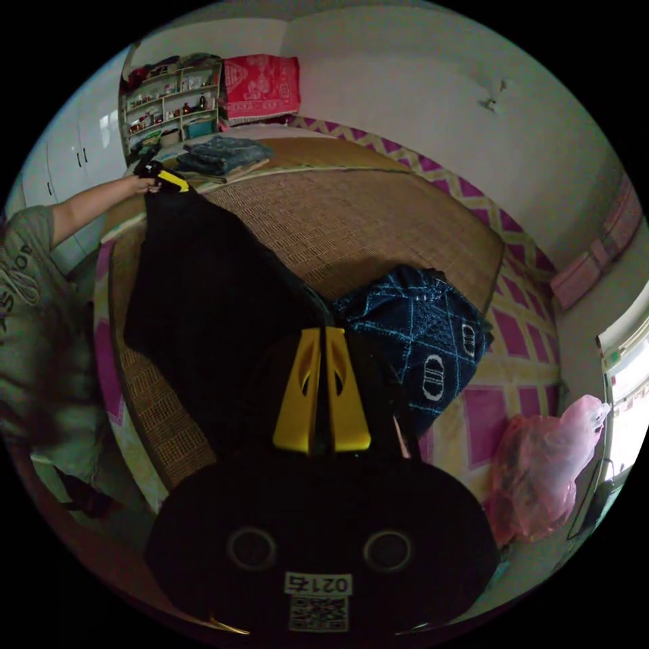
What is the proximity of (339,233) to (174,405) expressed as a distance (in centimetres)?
59.4

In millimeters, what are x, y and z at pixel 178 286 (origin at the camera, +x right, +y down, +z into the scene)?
(-319, -94, 336)

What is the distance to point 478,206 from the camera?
107.5 cm

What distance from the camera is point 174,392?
0.897 ft

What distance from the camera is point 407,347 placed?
0.347 meters

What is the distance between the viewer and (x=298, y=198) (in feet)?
2.015

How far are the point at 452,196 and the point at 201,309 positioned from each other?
1.909 meters

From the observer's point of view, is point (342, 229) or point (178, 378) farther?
point (342, 229)

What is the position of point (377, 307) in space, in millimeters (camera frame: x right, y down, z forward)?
(99, -46, 371)

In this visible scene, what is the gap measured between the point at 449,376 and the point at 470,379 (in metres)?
0.077

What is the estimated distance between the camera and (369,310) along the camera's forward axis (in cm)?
36.8

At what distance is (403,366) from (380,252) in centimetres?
36.3

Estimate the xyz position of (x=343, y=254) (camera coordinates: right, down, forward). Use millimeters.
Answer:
(42, -206, 496)

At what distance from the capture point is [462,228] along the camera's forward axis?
2.775 ft

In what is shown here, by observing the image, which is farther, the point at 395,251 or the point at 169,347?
the point at 395,251

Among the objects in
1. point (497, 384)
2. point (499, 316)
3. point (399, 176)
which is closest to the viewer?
point (497, 384)

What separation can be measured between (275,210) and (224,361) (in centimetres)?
51.8

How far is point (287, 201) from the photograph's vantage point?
58.9 centimetres

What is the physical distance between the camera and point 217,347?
0.294 m

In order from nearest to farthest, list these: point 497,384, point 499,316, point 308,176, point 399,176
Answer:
point 497,384 → point 499,316 → point 308,176 → point 399,176

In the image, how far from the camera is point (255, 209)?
1.773 ft

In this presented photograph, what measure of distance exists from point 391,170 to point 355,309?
1.423 metres

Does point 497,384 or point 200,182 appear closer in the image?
point 497,384
